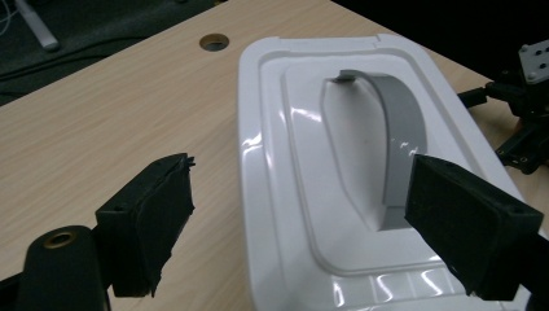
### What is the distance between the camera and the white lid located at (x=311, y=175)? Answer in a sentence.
It's roughly 7.6 inches from the lens.

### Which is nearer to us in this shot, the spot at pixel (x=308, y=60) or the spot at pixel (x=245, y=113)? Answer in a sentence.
I'd say the spot at pixel (x=245, y=113).

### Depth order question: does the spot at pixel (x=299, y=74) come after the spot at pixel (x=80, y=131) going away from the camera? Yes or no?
No

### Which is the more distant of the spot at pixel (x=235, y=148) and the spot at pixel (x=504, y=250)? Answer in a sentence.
The spot at pixel (x=235, y=148) is the more distant one.

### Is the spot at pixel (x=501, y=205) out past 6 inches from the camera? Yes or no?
No

